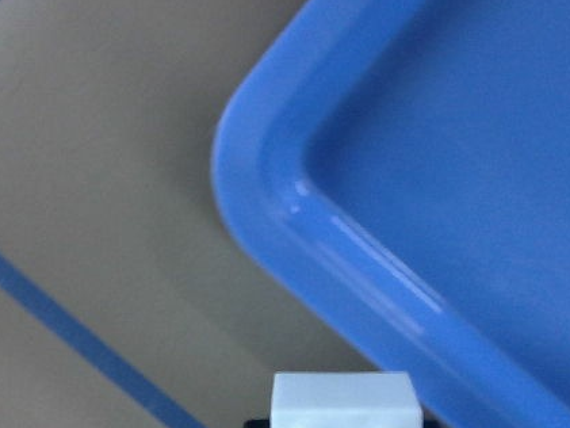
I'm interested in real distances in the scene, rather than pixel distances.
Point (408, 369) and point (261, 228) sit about 67 millimeters from each other.
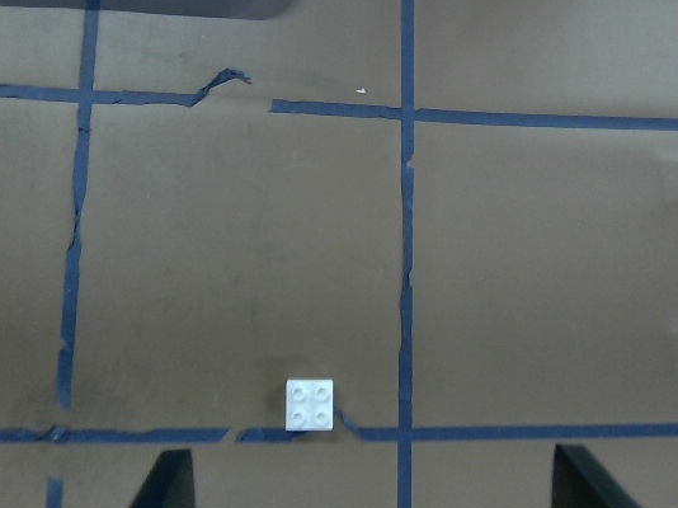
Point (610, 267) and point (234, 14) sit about 345 millimeters from each other.
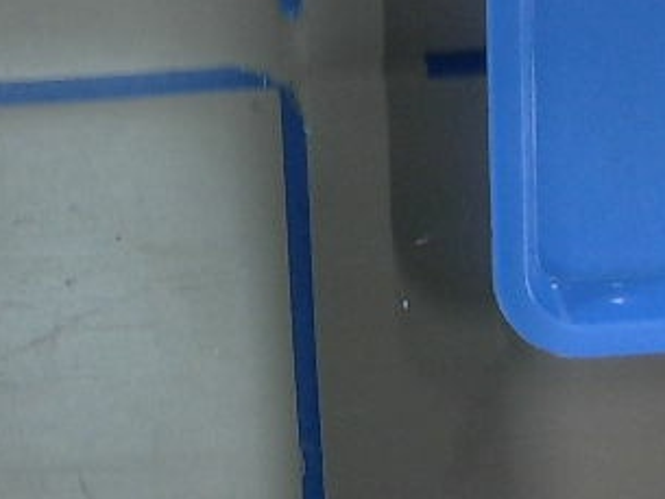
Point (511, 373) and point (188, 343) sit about 145 millimeters from each other.
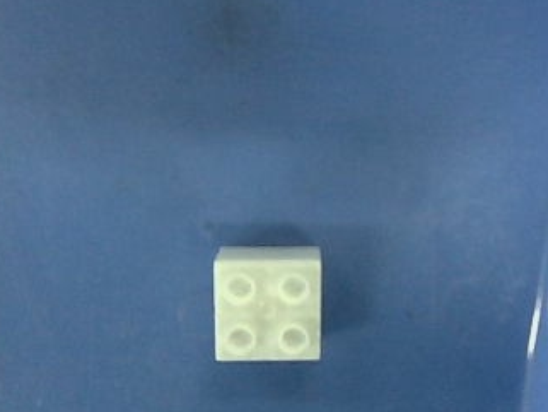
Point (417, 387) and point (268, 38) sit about 127 millimeters from each other.
